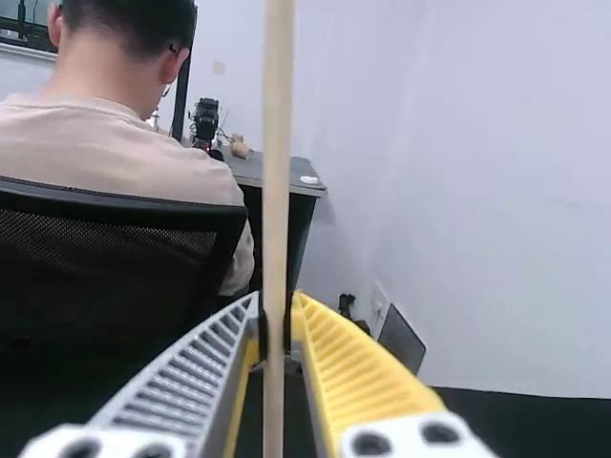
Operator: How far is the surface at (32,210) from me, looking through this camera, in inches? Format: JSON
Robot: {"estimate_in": 19.1}
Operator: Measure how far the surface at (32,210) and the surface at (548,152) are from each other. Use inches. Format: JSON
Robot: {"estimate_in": 42.6}
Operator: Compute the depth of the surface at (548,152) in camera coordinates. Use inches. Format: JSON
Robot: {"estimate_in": 41.4}
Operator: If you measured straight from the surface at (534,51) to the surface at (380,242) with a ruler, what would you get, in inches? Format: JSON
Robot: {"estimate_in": 37.7}
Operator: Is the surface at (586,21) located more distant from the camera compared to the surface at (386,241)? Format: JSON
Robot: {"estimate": false}
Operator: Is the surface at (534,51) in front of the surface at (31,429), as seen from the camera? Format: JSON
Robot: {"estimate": false}
